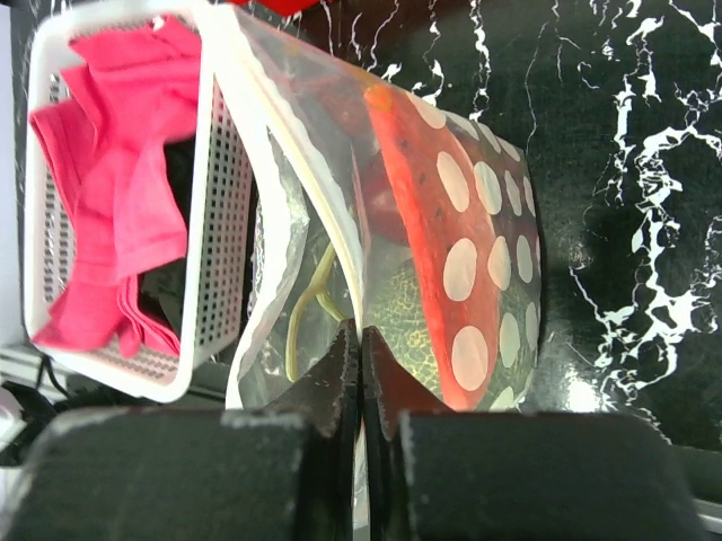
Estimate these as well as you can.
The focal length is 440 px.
Give the depth of the spot at pixel x=507, y=133 relative to the camera. ~0.341 m
The spot at pixel x=42, y=259 from the spot at pixel x=666, y=179, distance? ~0.599 m
The spot at pixel x=42, y=259 vs the spot at pixel x=168, y=209: is the first one farther from the camera? Yes
Estimate depth: the spot at pixel x=468, y=44. ~0.352 m
depth from camera for the spot at pixel x=152, y=126 ~0.446 m
What's the range from the camera to the spot at pixel x=645, y=342? ~0.306 m
How far does the spot at pixel x=666, y=179 lie from the point of view of this shot? ~0.295 m
